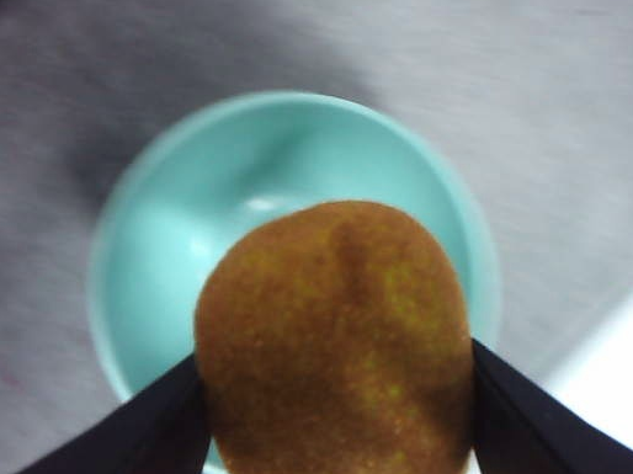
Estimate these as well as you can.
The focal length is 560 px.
The camera sees the yellow-brown fruit at (335, 352) at a depth of 0.096 metres.
From the look of it, the spot at pixel (434, 75) is 0.227 metres from the camera.
In this image, the depth of the spot at pixel (233, 12) is roughly 0.215 metres.
The distance between the lens and the spot at pixel (73, 473) is 0.078 metres.
The spot at pixel (262, 11) sits 0.217 metres from the camera.
Going straight from the spot at pixel (262, 11) to the spot at pixel (434, 75) covers 0.073 metres.
The actual distance between the spot at pixel (51, 278) and the yellow-brown fruit at (335, 352) is close to 0.158 metres.
